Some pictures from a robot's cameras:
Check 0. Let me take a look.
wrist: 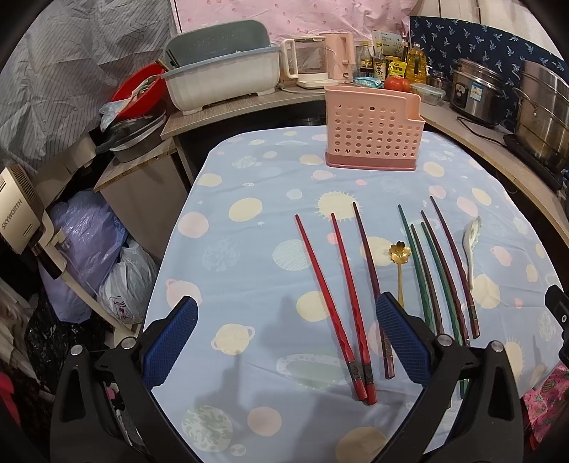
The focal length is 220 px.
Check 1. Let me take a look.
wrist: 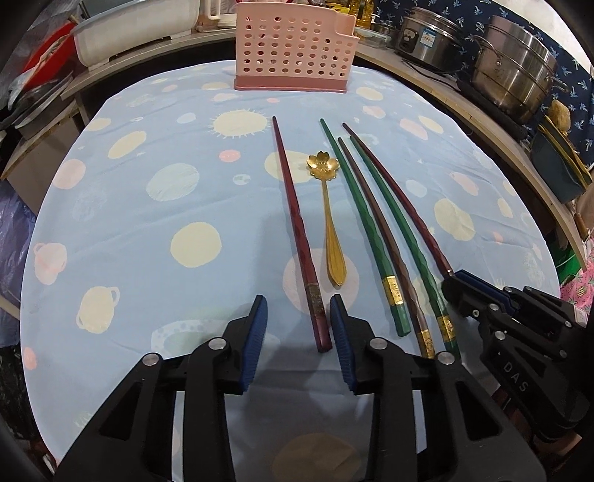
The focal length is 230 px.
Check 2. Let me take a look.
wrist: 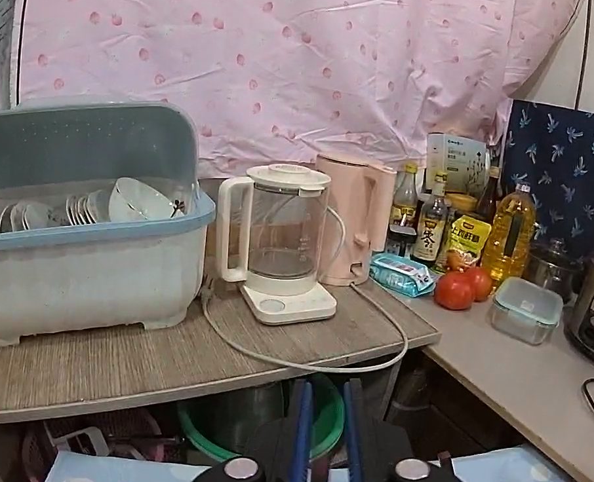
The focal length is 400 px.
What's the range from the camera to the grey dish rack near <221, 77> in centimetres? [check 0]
55.5
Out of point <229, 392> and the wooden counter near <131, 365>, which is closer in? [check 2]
wooden counter near <131, 365>
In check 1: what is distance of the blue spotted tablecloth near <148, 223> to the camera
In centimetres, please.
14.6
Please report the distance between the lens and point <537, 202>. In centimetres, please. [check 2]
107.4
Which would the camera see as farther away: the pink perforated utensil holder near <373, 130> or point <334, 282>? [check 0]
pink perforated utensil holder near <373, 130>
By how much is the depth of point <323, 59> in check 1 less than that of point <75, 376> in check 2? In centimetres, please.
18.0
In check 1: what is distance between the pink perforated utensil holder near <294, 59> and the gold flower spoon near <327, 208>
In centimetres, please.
25.8
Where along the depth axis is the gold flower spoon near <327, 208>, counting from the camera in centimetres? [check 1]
17.3
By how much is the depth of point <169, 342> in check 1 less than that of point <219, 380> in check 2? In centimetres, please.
38.1
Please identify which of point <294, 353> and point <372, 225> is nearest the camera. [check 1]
point <294, 353>
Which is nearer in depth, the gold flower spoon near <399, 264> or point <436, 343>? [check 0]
point <436, 343>
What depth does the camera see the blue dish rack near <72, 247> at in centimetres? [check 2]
44.3
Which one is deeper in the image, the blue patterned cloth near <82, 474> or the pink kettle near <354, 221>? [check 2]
pink kettle
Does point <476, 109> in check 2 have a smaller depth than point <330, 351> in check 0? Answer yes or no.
no
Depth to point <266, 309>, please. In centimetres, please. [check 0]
21.6
